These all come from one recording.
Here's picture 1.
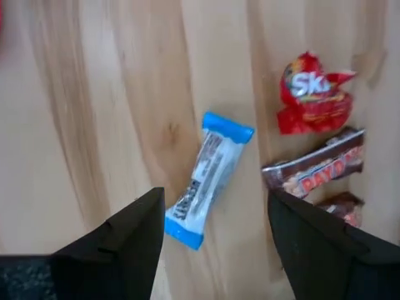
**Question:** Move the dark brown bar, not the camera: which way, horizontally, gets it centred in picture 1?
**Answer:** Left

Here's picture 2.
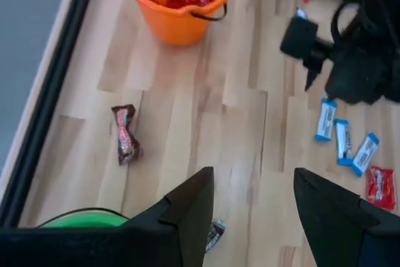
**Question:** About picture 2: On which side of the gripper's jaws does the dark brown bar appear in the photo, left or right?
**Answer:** Left

